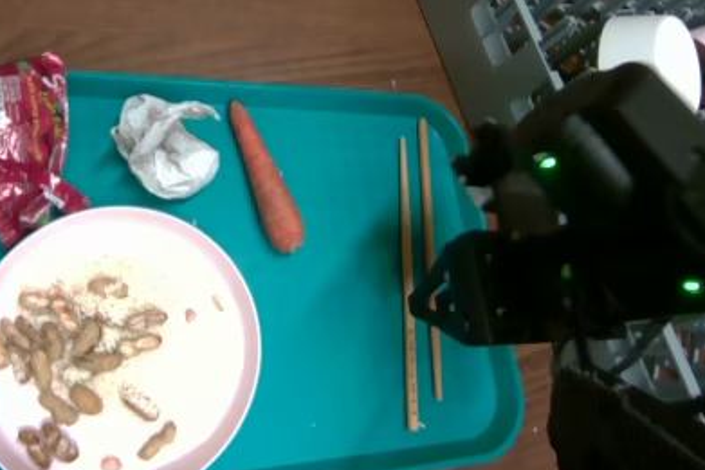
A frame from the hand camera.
- Along the gripper's axis, how far is the plate seen at column 125, row 240 ahead of the jaws? A rough figure will do. Say it as you would aloud.
- Twenty-seven centimetres
